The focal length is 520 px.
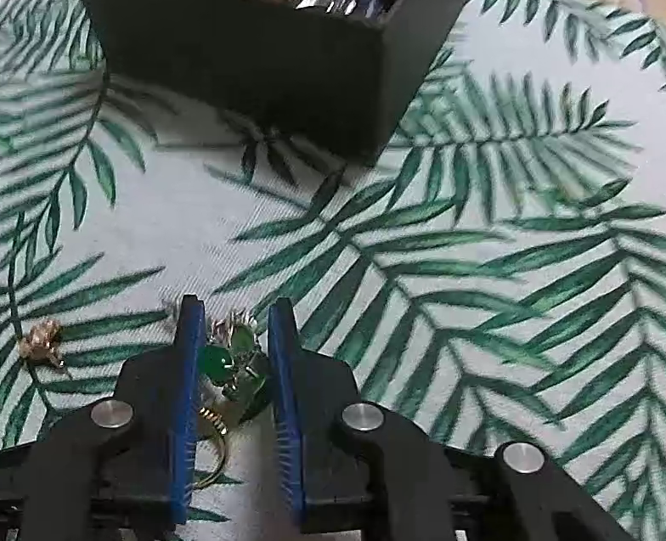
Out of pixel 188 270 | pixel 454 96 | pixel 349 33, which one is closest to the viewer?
pixel 349 33

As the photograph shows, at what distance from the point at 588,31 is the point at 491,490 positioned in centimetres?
23.0

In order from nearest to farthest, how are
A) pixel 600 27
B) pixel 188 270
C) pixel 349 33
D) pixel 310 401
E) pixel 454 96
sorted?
pixel 310 401 → pixel 349 33 → pixel 188 270 → pixel 454 96 → pixel 600 27

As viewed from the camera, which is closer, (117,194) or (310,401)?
(310,401)

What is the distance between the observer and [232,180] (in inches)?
6.76

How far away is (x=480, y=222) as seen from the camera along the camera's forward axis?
16.3 cm

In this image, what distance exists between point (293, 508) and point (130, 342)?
0.087m

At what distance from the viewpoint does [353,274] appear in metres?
0.154

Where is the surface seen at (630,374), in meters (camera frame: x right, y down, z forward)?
(0.090, 0.034, 0.137)

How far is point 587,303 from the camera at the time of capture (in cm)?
14.8

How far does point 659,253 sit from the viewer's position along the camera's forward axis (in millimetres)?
156

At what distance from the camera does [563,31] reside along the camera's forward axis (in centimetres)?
21.8

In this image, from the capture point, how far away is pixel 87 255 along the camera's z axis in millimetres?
156

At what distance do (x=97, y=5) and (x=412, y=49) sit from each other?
12.0 cm

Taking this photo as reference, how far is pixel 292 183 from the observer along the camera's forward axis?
0.171 meters

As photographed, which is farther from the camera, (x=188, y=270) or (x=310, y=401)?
(x=188, y=270)

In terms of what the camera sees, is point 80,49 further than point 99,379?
Yes

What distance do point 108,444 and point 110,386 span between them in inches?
2.70

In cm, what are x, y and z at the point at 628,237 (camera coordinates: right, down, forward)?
(10.2, -0.7, 16.0)

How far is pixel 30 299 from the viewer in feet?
0.482

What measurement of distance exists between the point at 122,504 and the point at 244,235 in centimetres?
10.5

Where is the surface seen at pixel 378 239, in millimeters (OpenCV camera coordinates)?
(14, -9, 160)
